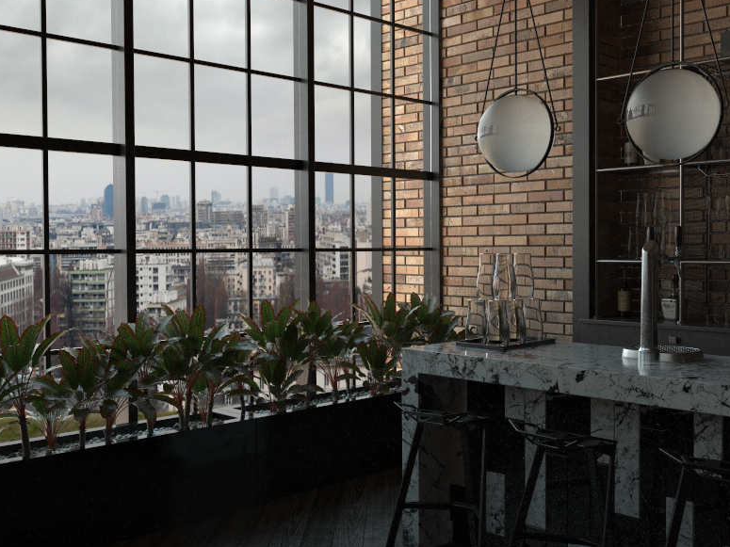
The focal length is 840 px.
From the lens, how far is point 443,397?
376 centimetres

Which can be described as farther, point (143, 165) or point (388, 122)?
point (388, 122)

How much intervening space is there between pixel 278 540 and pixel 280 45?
116 inches

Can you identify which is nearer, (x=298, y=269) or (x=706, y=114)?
(x=706, y=114)

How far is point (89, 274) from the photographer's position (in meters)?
4.37

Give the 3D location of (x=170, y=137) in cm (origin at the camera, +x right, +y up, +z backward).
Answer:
(-108, 75, -467)

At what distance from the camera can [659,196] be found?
5027 mm

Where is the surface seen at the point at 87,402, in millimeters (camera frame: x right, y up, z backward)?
(-1193, -554, -3641)

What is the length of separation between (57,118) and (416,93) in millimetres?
2662

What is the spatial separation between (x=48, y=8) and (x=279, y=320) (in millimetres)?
1971

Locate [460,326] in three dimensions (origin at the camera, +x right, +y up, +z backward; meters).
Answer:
(0.69, -0.38, -6.03)

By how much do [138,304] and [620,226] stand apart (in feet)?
10.1

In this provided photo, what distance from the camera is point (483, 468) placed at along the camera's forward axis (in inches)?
125

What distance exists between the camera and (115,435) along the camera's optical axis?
13.8 feet

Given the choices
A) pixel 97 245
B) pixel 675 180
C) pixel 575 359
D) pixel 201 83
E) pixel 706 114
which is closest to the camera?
pixel 706 114

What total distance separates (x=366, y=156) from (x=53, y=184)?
7.13 ft

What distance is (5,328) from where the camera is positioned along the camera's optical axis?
3.71 meters

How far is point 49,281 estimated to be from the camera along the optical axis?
422 centimetres

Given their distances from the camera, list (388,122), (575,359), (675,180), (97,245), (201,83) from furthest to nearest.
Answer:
1. (388,122)
2. (675,180)
3. (201,83)
4. (97,245)
5. (575,359)

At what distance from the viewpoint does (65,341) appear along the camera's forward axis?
4.29 meters

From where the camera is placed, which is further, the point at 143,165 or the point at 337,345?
the point at 337,345

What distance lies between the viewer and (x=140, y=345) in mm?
3996

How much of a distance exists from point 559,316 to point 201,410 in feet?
7.73
